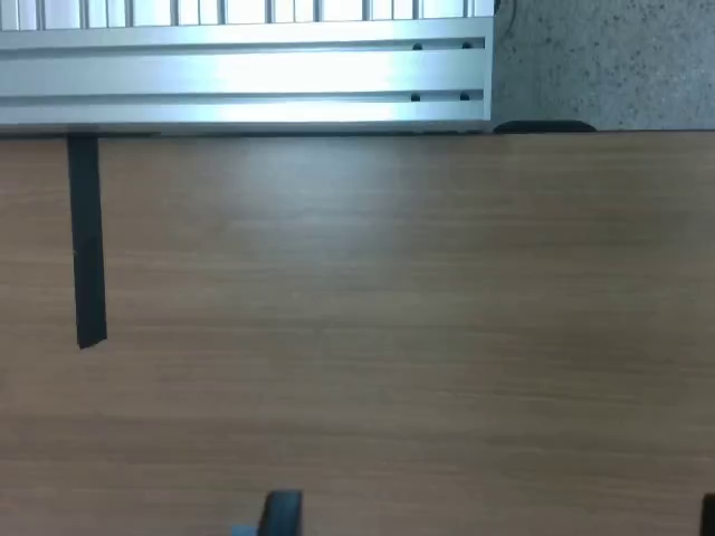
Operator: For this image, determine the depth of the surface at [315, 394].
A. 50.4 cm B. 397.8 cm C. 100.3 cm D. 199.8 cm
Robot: A
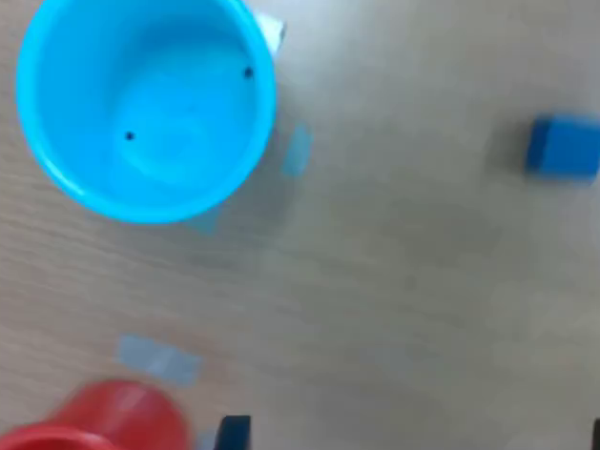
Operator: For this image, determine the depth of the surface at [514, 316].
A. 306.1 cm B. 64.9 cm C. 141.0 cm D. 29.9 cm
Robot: D
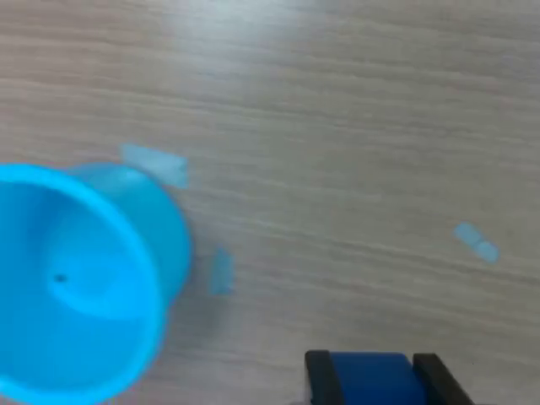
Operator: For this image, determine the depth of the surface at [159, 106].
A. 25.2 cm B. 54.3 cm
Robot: A
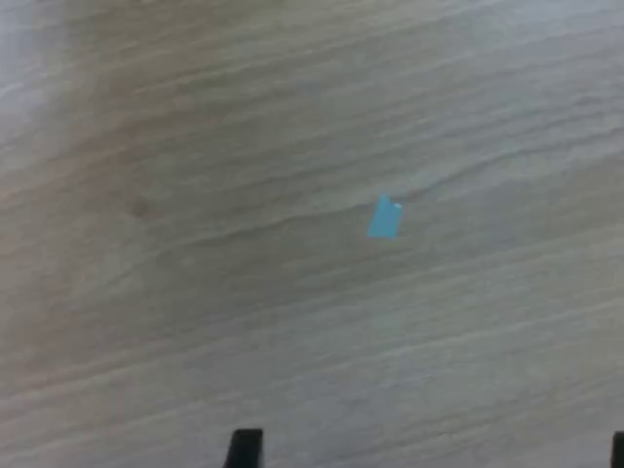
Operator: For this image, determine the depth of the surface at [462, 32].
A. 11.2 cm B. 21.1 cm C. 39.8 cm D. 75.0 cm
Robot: B
